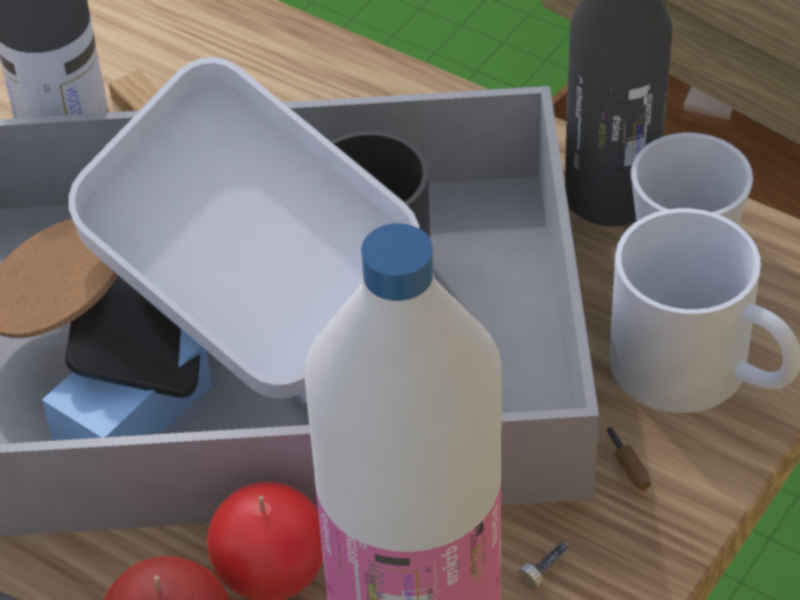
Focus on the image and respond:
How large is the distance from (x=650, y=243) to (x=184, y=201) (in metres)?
0.269

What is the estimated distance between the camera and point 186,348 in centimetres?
119.1

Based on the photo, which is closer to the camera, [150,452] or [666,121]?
[150,452]

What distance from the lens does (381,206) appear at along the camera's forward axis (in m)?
1.178

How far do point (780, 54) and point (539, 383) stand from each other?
31.52 inches

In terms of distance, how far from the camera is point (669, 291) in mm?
1238

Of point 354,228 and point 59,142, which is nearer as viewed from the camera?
point 354,228

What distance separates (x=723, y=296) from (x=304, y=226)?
0.252m

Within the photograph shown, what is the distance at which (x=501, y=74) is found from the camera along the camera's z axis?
2.417 meters

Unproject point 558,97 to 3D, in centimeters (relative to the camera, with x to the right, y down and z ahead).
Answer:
(17.2, -22.0, 225.8)

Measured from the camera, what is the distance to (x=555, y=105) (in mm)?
2258

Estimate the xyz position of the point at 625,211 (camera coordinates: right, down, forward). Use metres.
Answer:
(0.140, -0.055, 1.293)

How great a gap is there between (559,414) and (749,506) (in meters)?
0.131

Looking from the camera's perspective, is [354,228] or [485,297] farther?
[485,297]

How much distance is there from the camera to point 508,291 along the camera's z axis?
1.264m

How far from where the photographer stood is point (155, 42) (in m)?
1.433

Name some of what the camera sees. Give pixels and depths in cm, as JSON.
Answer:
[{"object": "mug", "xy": [690, 341], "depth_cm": 115.4}, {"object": "plug", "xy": [630, 462], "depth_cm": 116.5}]

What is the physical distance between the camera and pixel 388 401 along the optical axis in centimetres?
89.0
